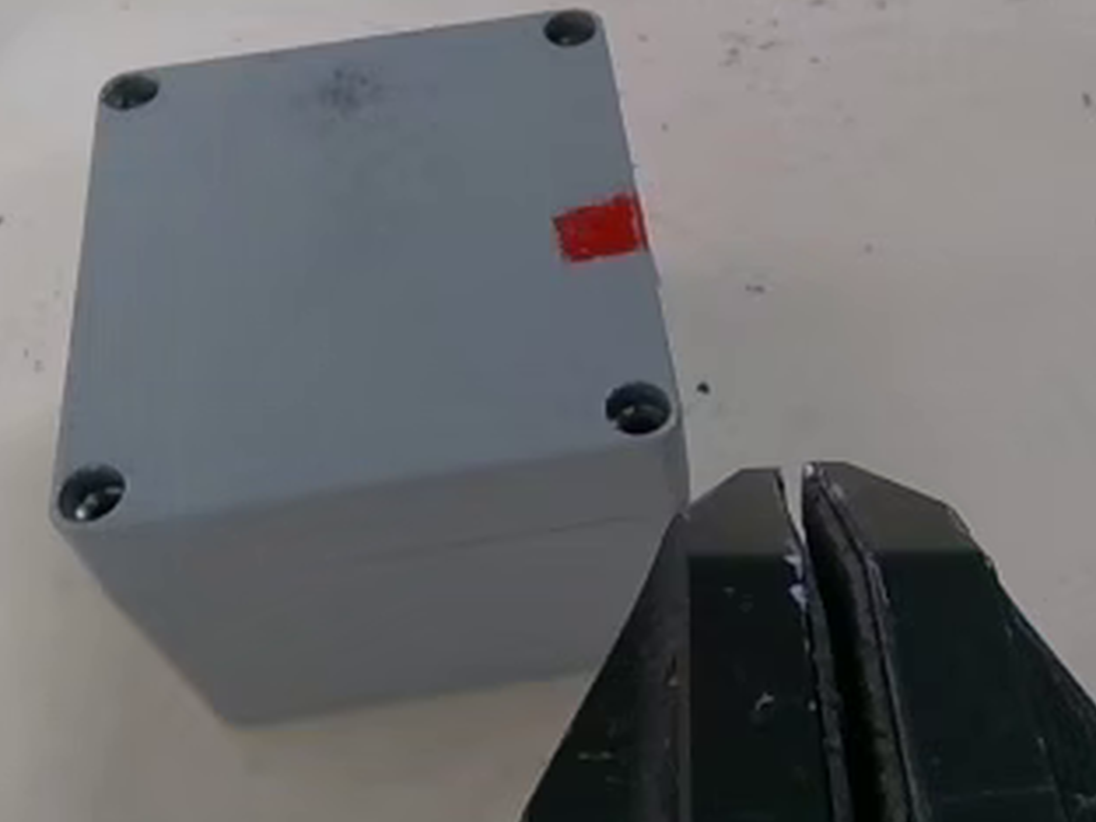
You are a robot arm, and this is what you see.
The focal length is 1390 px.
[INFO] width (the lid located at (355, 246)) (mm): 70
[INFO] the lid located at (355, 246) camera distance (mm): 172
